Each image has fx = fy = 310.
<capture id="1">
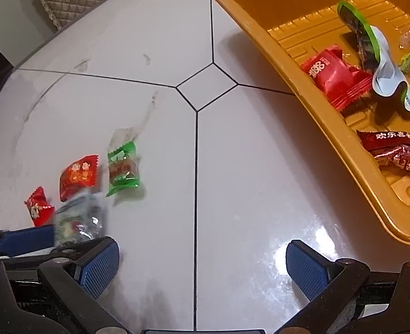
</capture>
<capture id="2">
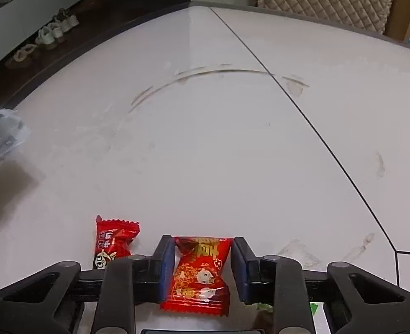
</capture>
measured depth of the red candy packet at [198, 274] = 0.13 meters
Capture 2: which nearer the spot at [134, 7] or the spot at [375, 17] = the spot at [375, 17]
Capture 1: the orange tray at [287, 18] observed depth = 0.29 meters
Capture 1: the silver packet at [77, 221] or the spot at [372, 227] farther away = the silver packet at [77, 221]
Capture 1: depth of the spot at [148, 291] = 0.20 meters
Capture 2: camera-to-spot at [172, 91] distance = 0.26 meters
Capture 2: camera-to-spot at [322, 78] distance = 0.28 meters
